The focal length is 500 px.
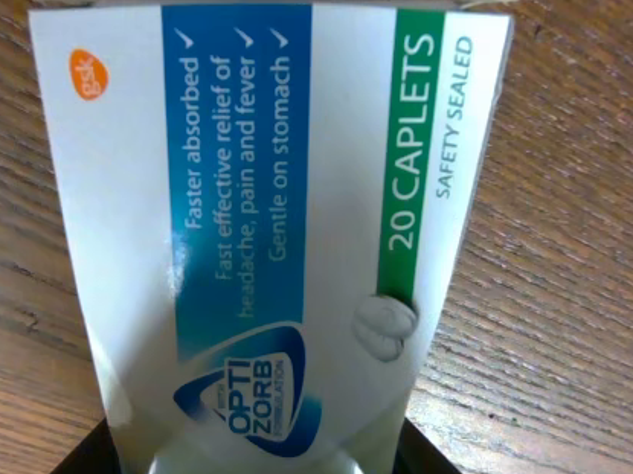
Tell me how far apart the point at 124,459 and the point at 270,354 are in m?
0.03

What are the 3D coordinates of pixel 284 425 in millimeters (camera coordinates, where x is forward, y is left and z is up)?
(64, 4, -25)

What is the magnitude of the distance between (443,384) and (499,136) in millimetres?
53

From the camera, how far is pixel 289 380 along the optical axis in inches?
2.46

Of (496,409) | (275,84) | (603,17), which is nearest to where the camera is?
(275,84)

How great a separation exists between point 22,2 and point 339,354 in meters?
0.07

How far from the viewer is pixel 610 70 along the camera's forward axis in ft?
0.31

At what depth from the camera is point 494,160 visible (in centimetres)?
9.4

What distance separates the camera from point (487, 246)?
100 mm

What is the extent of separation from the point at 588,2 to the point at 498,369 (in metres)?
0.07

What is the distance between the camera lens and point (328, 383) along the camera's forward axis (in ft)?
0.21

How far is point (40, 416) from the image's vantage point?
0.09 m

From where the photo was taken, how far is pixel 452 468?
6.7cm

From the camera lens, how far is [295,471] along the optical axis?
0.07 metres

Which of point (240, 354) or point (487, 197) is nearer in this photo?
point (240, 354)

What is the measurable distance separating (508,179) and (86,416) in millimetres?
95

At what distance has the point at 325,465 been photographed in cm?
6.7

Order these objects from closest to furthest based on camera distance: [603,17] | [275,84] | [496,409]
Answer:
[275,84], [603,17], [496,409]

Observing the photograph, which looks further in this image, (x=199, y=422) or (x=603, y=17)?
(x=603, y=17)

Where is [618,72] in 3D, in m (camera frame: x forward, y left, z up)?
(0.094, -0.053, 0.029)

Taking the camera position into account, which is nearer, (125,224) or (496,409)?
(125,224)

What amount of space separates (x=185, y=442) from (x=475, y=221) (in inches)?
2.59

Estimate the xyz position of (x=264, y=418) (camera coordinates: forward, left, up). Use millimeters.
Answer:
(63, 7, -23)
